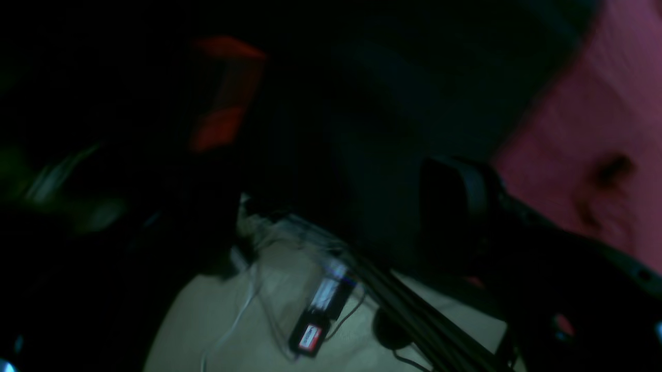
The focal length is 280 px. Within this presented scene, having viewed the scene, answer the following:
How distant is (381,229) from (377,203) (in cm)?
2.0

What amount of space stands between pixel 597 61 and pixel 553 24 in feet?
0.205

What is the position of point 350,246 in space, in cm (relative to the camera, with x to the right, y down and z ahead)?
(1.0, 4.2, 20.5)

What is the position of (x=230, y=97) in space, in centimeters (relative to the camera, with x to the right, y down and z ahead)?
(-6.3, -5.5, 16.7)

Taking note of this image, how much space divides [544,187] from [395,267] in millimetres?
157

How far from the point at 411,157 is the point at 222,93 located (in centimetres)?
13.6

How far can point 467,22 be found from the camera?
0.213 meters

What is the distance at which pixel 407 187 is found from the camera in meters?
0.213

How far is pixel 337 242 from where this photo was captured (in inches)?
7.97

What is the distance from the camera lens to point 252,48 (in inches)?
6.72

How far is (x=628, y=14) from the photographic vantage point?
26.0 cm

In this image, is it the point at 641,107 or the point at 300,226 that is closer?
the point at 300,226

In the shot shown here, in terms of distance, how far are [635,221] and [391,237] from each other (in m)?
0.279

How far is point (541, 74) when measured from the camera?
9.36 inches

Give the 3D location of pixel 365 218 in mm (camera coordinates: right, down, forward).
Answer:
(22, 22, 206)

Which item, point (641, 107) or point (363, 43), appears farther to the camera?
point (641, 107)

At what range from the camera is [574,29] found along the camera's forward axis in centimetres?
24.4

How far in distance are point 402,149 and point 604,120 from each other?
0.215 metres

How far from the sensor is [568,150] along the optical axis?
0.830 ft

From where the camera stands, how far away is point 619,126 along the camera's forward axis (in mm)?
268

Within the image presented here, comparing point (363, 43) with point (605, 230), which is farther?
point (605, 230)
